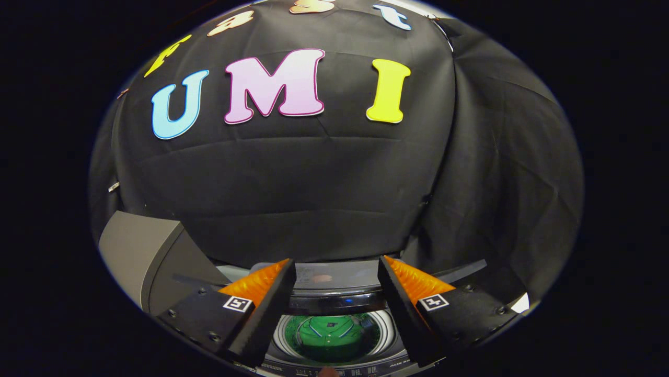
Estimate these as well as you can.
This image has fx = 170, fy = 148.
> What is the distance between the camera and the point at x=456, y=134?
575 mm
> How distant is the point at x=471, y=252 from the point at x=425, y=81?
874 mm
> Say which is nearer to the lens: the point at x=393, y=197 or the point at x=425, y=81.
the point at x=425, y=81
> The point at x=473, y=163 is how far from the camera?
530 mm
